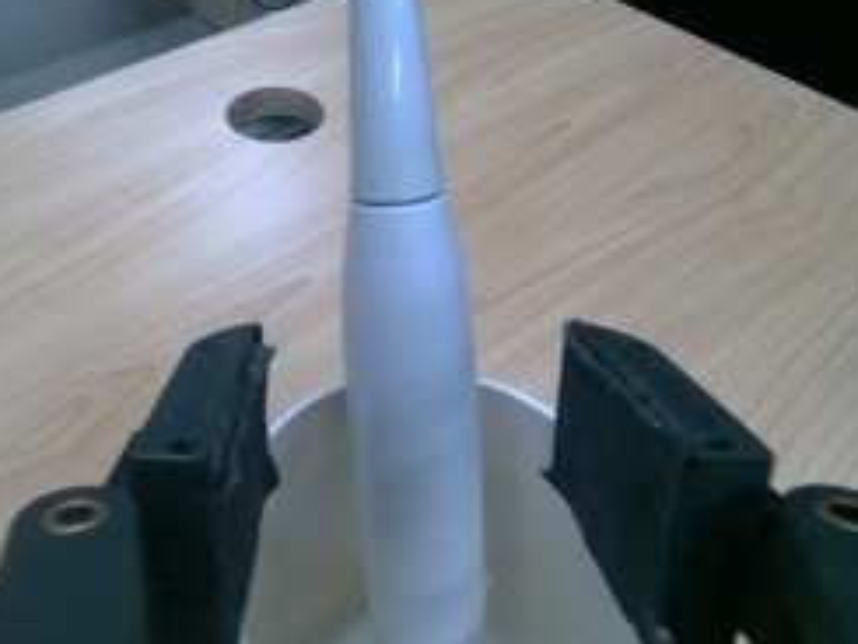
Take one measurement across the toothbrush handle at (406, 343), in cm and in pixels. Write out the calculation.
Physical size ~ 2.1 cm
Endpoints: (345, 349), (470, 338)
Apparent size = sqrt((470 - 345)**2 + (349 - 338)**2) = 125 px
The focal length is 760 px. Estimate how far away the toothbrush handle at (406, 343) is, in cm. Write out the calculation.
Distance = focal length * physical size / apparent size = 760 * 2.1 / 125 = 12.8 cm
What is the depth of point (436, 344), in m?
0.12
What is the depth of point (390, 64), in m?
0.09
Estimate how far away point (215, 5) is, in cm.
160.5
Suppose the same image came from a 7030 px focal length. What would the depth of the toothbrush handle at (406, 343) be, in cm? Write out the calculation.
Distance = focal length * physical size / apparent size = 7030 * 2.1 / 125 = 118.1 cm
